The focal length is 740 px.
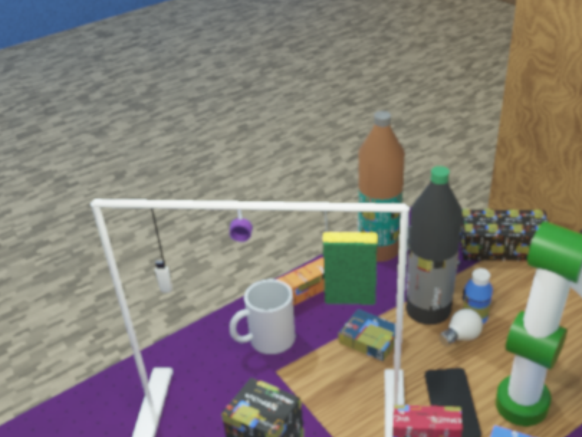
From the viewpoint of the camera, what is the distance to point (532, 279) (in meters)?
1.416

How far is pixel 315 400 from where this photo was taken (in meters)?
1.216

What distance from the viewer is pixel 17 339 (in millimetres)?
2377

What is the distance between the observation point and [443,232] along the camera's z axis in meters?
1.204

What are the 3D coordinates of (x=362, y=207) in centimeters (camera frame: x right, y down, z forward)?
(9.1, -1.4, 93.9)

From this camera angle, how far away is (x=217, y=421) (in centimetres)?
119.9

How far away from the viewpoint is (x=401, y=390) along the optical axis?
1.204m

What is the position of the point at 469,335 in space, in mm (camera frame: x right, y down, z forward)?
(313, 207, 1268)

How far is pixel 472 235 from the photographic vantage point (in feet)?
4.704

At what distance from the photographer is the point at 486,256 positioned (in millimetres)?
1462

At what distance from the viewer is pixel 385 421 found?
116.7 centimetres
